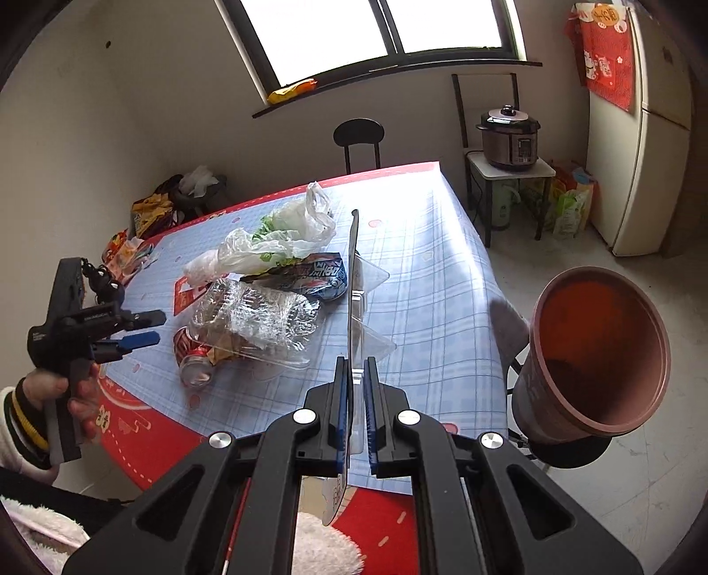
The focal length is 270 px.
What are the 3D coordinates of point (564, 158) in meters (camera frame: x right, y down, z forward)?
(1.319, -0.845, 1.148)

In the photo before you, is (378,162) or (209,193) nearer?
(378,162)

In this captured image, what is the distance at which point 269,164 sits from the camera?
140.2 cm

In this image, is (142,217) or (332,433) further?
(142,217)

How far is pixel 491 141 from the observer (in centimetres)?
94.3

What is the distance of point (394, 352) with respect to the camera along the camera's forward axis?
0.309 metres

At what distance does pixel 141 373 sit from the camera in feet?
1.423

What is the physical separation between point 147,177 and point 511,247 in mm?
2193

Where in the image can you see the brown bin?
[597,354]

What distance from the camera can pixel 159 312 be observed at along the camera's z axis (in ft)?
0.839

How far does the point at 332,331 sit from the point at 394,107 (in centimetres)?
129.3

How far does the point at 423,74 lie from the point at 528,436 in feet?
4.864

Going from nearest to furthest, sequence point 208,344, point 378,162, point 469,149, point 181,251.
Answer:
point 208,344 < point 181,251 < point 378,162 < point 469,149

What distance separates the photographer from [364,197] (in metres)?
0.564

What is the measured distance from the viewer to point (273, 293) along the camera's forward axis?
0.366 m

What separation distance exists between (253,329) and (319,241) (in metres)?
0.165

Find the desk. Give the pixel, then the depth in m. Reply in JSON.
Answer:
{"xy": [424, 274], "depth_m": 0.361}

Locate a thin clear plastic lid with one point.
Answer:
[352,283]

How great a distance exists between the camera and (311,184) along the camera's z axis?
16.37 inches

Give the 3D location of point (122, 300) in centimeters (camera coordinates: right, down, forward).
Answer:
(-79.6, 2.1, 69.0)
